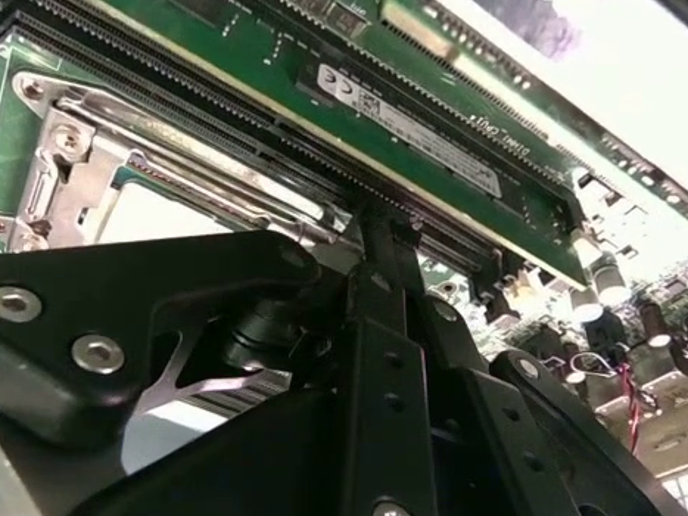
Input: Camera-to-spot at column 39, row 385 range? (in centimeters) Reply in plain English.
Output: The spot at column 39, row 385 sits about 6.5 cm away.
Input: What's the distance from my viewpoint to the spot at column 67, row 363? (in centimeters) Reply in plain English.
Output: Its depth is about 6.8 cm.
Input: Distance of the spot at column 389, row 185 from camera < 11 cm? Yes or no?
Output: no
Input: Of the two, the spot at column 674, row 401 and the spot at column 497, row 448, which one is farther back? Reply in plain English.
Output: I think the spot at column 674, row 401.
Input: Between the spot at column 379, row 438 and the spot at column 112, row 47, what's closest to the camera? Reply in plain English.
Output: The spot at column 379, row 438 is closer.
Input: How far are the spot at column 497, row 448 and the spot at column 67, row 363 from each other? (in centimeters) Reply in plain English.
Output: Roughly 5.8 cm.
